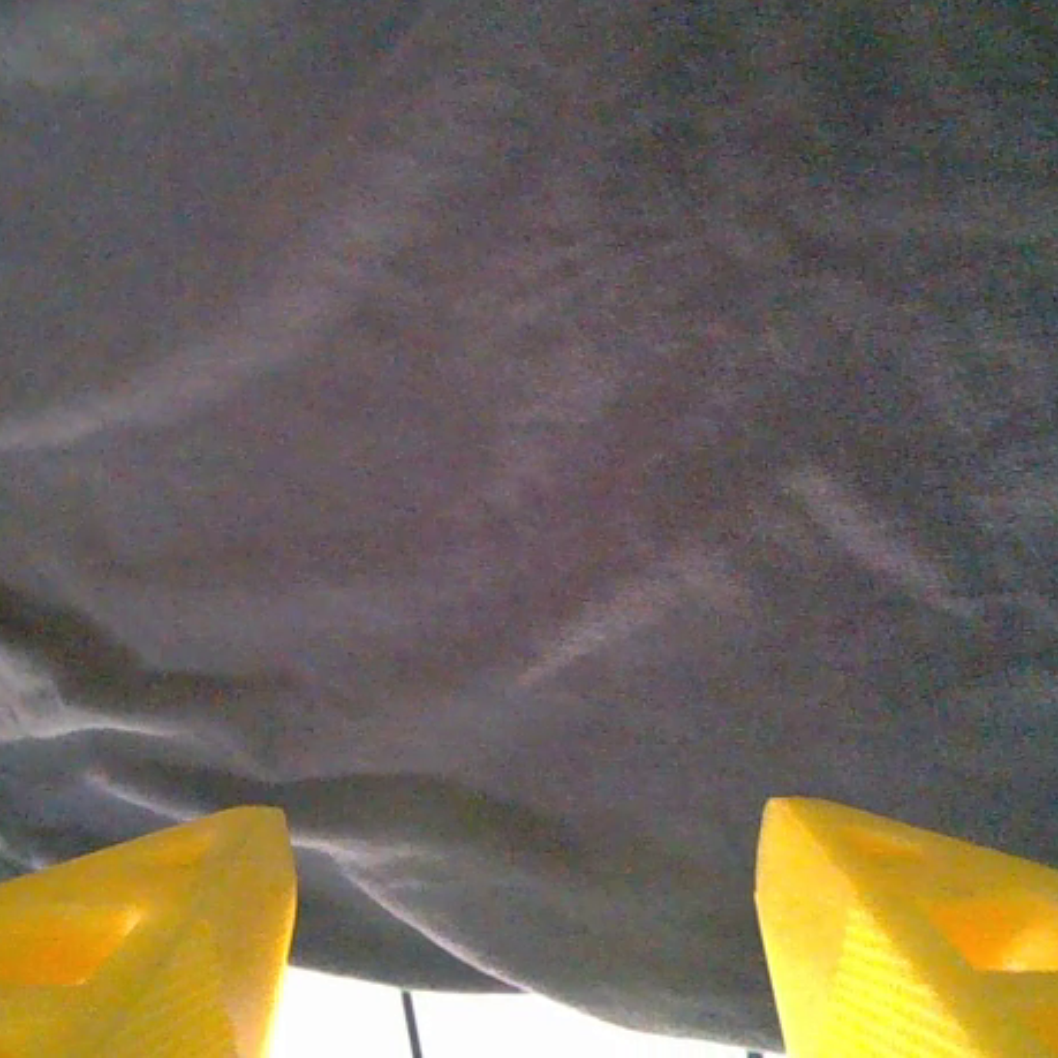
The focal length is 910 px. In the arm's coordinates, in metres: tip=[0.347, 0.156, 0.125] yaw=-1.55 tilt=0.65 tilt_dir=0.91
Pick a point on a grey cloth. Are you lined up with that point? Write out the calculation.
Grey cloth: pixel (512, 418)
Spot straight below the gripper: (794, 640)
Gap right in the picture ≈ -0.064 m
Gap up in the picture ≈ 0.048 m
Picture right, in the arm's axes = (cos(yaw), sin(yaw)) = (cos(-1.55), sin(-1.55)) = (0.021, -1.000)
Picture up, in the arm's axes = (-sin(yaw), cos(yaw)) = (1.000, 0.021)
Move = gap right × picture right + gap up × picture up = -0.064 × (0.021, -1.000) + 0.048 × (1.000, 0.021) = (0.047, 0.065) m
Goal = tip + move = (0.347, 0.156) + (0.047, 0.065) = (0.394, 0.221) m
Length of the move = √(0.047² + 0.065²) = 0.080 m
Lined up (within 0.02 m)? 0.080 ≥ 0.02, so no
